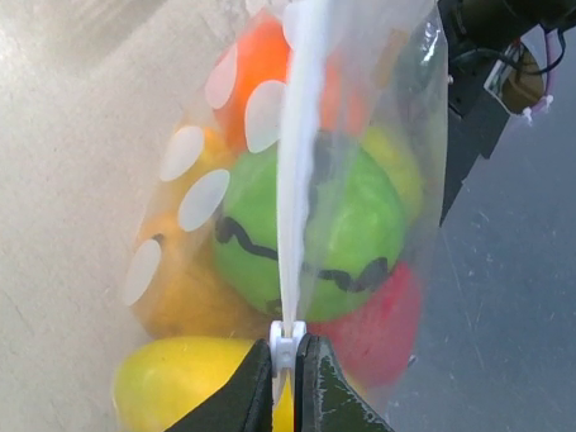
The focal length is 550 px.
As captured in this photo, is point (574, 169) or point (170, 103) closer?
point (170, 103)

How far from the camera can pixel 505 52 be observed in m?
0.52

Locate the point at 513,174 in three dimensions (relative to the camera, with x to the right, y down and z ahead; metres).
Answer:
(0.217, -0.040, 0.512)

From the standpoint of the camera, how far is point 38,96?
1.174 feet

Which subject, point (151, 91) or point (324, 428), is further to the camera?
point (151, 91)

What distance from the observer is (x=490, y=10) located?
1.575 feet

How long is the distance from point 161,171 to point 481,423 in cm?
31.7

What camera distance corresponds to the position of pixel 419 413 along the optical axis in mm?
404

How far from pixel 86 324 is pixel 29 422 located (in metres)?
0.06

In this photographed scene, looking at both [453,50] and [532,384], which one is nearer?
[532,384]

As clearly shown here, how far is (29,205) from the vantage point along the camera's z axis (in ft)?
1.11

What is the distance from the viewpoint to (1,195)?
1.094ft

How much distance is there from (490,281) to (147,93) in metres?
0.32

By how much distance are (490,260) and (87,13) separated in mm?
371

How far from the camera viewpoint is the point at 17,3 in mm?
368

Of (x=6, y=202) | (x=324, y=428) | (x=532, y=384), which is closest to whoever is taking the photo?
(x=324, y=428)

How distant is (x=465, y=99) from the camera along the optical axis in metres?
0.50

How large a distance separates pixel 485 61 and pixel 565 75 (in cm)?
13.4

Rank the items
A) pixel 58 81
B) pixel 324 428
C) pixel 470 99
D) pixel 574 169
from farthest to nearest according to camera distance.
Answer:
pixel 574 169 > pixel 470 99 > pixel 58 81 > pixel 324 428

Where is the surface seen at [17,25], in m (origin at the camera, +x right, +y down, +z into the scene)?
(-0.171, -0.120, 0.364)

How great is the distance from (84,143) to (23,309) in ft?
0.36

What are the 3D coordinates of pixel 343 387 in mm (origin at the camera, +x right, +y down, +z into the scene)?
(11, 32, 100)

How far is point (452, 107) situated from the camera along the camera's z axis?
0.49 m
